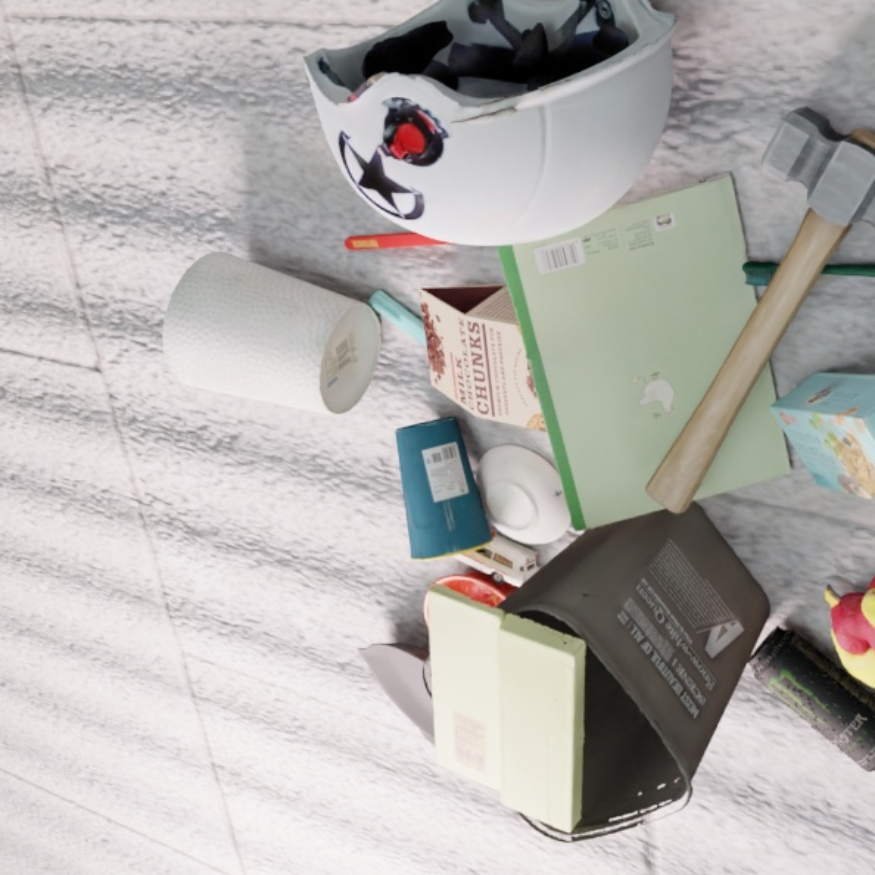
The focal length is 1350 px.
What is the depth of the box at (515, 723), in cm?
103.6
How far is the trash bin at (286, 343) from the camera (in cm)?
125.3
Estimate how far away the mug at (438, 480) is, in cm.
124.4
